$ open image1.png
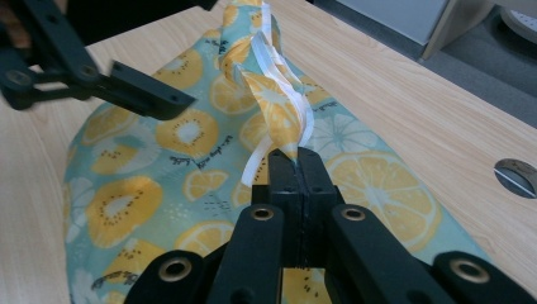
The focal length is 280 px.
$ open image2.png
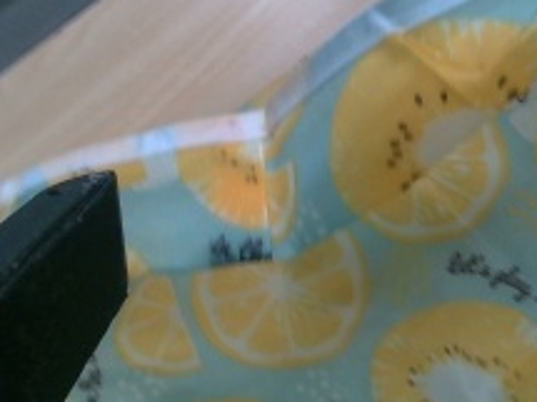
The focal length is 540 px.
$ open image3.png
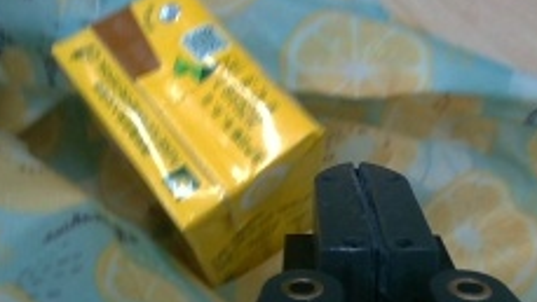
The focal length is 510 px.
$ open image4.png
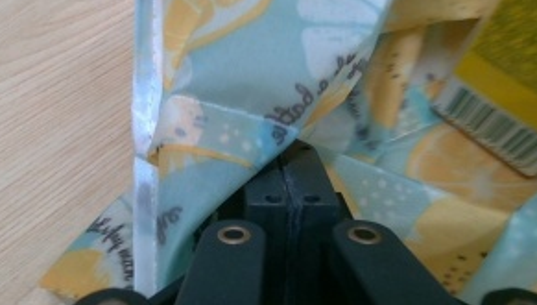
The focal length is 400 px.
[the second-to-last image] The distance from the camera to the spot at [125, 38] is 0.134 m.
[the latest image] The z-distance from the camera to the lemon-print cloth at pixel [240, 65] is 0.103 m.
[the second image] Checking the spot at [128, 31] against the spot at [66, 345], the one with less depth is the spot at [66, 345].
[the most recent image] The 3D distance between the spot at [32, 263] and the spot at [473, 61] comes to 0.165 m.
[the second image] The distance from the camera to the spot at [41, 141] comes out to 0.349 m.
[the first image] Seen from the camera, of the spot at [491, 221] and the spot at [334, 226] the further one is the spot at [491, 221].
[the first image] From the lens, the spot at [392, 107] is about 0.354 m away.
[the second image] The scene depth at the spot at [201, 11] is 0.366 m.
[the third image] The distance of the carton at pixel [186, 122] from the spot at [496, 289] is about 0.078 m.
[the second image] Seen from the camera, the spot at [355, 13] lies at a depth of 0.331 m.
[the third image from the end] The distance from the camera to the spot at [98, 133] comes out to 0.339 m.
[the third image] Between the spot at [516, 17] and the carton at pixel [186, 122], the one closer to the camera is the carton at pixel [186, 122].
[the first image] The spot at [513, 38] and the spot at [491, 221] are 1.682 m apart.
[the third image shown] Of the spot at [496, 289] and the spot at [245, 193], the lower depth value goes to the spot at [496, 289].
